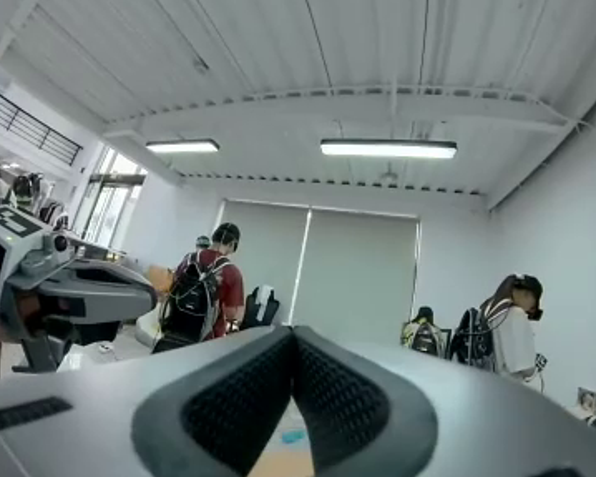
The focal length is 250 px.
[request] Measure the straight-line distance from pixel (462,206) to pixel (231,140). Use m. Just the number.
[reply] 3.32
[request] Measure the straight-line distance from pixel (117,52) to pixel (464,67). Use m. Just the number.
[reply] 2.90
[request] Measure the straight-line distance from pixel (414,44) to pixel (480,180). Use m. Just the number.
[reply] 2.15
